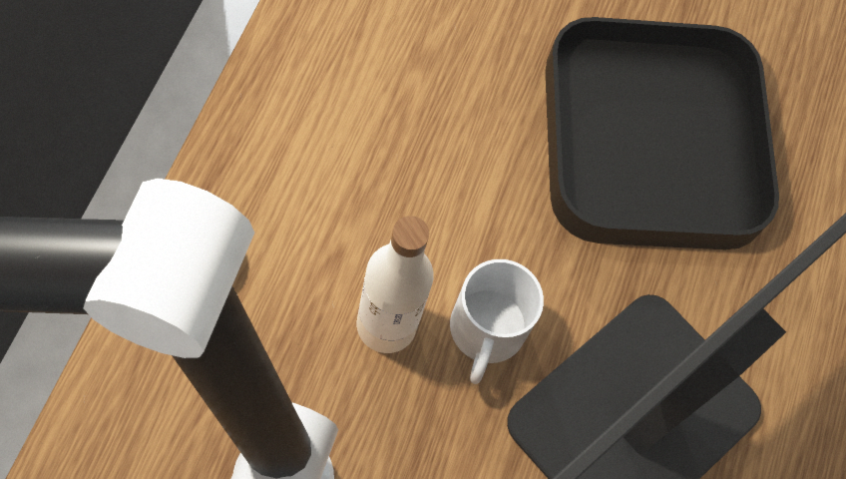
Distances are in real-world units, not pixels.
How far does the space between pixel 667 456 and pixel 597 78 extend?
0.42 metres

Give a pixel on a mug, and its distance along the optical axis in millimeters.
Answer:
[497, 309], 1190 millimeters

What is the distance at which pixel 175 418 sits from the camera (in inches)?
43.88

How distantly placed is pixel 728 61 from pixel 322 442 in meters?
0.67

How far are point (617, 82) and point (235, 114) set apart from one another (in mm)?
420

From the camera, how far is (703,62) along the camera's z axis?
1337 millimetres

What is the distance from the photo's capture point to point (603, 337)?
1.19 meters

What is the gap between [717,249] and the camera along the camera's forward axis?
1.25 meters

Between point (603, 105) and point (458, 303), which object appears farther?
point (603, 105)

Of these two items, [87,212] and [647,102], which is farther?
[87,212]

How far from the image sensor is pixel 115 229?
2.122ft

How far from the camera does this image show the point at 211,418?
111.8 cm

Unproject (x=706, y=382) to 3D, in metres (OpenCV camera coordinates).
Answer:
(0.226, 0.114, 0.943)

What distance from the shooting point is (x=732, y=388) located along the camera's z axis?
1.18 metres

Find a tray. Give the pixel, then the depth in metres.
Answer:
[658, 135], 1.292 metres

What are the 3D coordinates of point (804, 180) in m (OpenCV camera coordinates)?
(0.418, -0.065, 1.295)

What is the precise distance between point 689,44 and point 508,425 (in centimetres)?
49.8

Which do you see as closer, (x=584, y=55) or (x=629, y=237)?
(x=629, y=237)

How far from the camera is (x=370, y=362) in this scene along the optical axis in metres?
1.16
